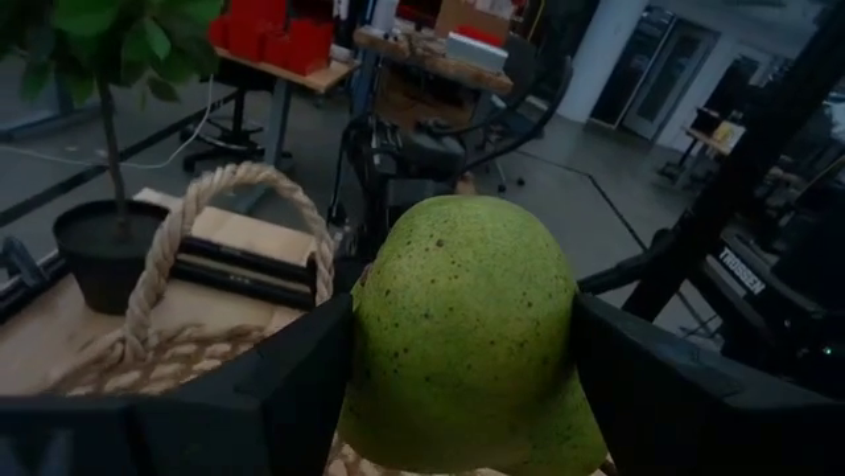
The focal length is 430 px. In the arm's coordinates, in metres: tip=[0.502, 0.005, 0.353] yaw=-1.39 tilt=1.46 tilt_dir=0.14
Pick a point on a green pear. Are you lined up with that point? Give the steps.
Green pear: at (462, 332)
Where the gripper would land if lowered vertically: (464, 317)
Gap right in the picture ≈ -0.005 m
Gap up in the picture ≈ -0.015 m
Picture right, in the arm's axes = (cos(yaw), sin(yaw)) = (cos(-1.39), sin(-1.39)) = (0.180, -0.984)
Picture up, in the arm's axes = (-sin(yaw), cos(yaw)) = (0.984, 0.180)
Move = gap right · picture right + gap up · picture up = -0.005 · (0.180, -0.984) + (-0.015) · (0.984, 0.180) = (-0.016, 0.002) m
Target = tip + move = (0.502, 0.005) + (-0.016, 0.002) = (0.486, 0.007) m
Length of the move = √((-0.016)² + 0.002²) = 0.016 m
Lined up (within 0.02 m)? 0.016 < 0.02, so yes
